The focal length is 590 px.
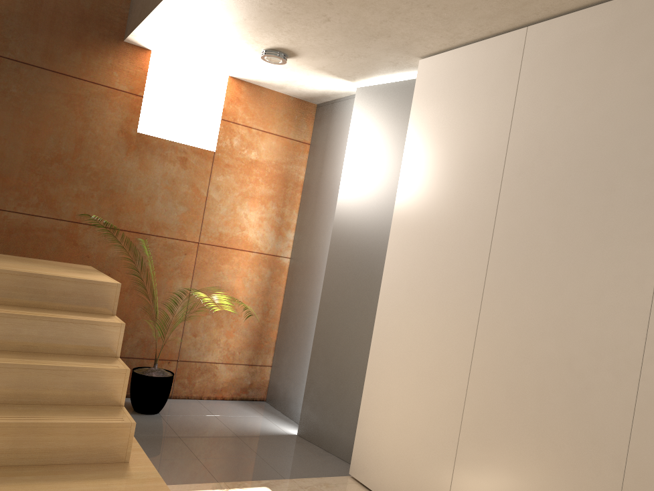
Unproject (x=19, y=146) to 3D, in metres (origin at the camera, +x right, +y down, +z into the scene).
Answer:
(-2.02, -0.65, 3.89)

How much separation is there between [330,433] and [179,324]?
1.44 meters

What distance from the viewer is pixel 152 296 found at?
441 centimetres

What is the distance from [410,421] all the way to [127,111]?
287 cm

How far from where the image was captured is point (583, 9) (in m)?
2.61

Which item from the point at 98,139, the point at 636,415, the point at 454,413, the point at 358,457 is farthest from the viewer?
the point at 98,139

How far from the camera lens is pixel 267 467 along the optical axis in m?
3.47

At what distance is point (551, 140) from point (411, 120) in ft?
3.43

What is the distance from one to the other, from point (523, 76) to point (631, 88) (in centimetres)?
58

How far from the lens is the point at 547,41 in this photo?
2.72 metres

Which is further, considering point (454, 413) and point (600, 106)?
point (454, 413)

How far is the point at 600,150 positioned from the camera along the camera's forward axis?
7.88 ft

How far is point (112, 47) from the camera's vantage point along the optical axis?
4.15 m

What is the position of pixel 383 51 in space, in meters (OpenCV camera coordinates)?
(0.33, -1.15, 3.53)

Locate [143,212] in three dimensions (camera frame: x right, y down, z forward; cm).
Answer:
(-134, -24, 433)

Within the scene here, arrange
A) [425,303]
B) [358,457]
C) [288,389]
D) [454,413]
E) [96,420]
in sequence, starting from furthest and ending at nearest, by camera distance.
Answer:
[288,389] > [358,457] > [425,303] > [454,413] > [96,420]

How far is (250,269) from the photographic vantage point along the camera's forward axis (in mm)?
4800

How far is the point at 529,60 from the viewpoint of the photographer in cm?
279

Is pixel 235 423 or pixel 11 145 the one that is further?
pixel 235 423

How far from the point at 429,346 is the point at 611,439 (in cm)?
104

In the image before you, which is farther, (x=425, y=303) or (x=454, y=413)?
(x=425, y=303)

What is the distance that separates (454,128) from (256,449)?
7.51ft

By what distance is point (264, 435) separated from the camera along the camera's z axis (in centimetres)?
405
